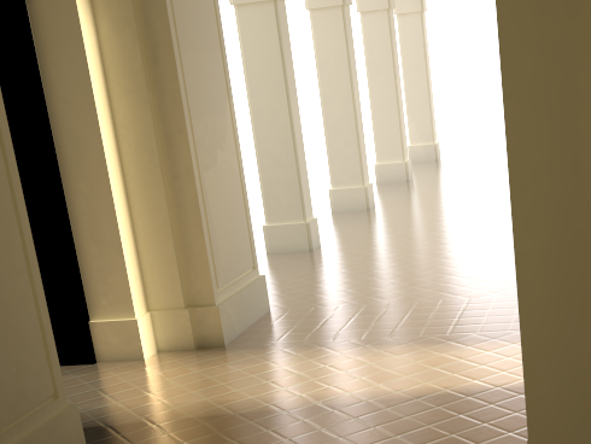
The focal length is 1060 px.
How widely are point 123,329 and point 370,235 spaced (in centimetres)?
666

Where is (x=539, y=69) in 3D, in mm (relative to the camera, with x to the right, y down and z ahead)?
(1208, -750, 5305)

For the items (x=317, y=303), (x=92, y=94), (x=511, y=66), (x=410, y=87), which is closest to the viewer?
(x=511, y=66)

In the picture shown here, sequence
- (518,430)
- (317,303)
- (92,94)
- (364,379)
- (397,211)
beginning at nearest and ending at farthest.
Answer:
1. (518,430)
2. (364,379)
3. (92,94)
4. (317,303)
5. (397,211)

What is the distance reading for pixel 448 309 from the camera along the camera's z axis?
37.1 ft

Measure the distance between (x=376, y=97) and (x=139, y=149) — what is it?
511 inches

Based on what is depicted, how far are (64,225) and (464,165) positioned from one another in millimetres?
15667

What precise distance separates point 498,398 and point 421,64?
19.3m

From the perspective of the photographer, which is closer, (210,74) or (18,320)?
(18,320)

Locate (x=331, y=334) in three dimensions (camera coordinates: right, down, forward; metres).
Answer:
(0.36, 1.16, 10.89)

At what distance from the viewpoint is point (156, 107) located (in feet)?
35.5

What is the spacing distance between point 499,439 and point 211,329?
4.41 meters

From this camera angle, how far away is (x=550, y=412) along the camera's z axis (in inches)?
219

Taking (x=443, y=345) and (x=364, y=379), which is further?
(x=443, y=345)

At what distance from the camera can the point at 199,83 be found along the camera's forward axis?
11.2 meters

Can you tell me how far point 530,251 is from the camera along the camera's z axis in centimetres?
547

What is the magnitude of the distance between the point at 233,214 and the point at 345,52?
8.32 meters

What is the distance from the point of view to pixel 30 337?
304 inches

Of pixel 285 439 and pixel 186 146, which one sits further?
pixel 186 146

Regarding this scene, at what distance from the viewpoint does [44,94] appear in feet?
35.0

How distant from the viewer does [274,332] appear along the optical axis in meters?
11.3

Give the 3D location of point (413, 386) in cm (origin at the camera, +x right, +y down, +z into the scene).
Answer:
(98, 137, 877)

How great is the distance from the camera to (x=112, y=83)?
1078cm
